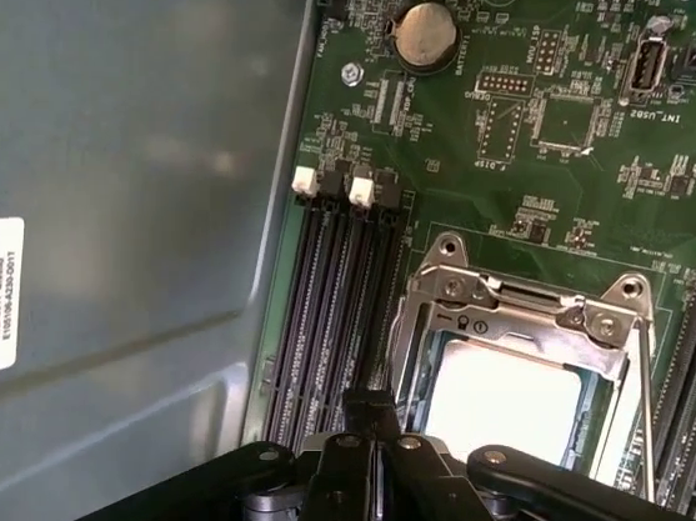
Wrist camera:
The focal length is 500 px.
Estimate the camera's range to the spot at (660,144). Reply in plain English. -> Close to 14.6 centimetres.
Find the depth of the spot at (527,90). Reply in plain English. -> 15.5 centimetres or so.
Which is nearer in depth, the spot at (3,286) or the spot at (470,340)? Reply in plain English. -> The spot at (3,286), I think.
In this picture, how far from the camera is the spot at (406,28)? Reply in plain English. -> It's 16.1 centimetres away.
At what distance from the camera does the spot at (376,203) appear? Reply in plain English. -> Looks like 16.1 centimetres.
